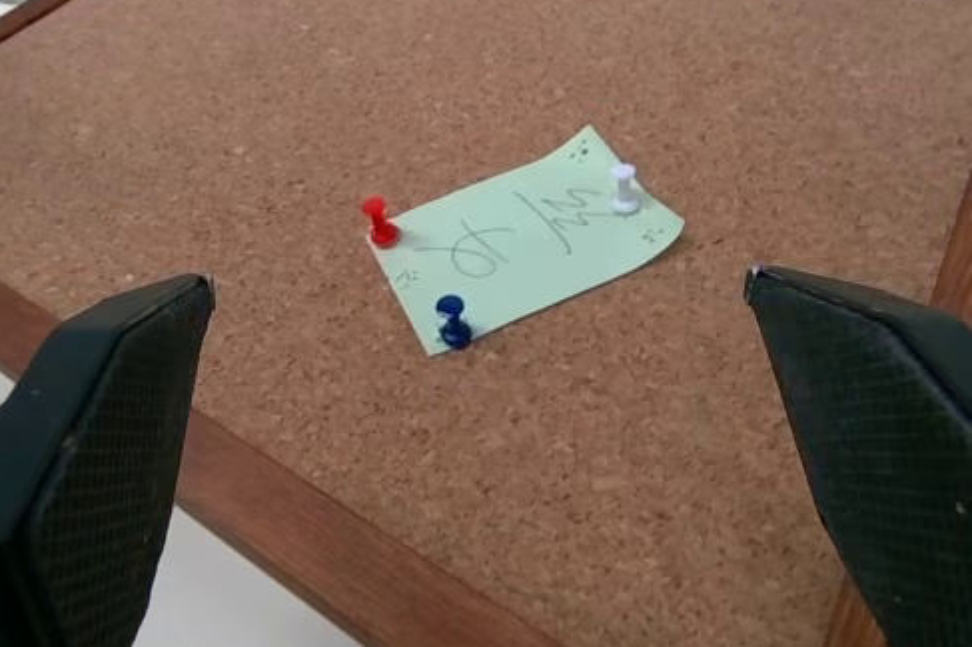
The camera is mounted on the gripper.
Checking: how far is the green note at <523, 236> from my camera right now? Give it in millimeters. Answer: about 213 mm
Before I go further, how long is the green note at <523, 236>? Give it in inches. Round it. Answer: about 3 in
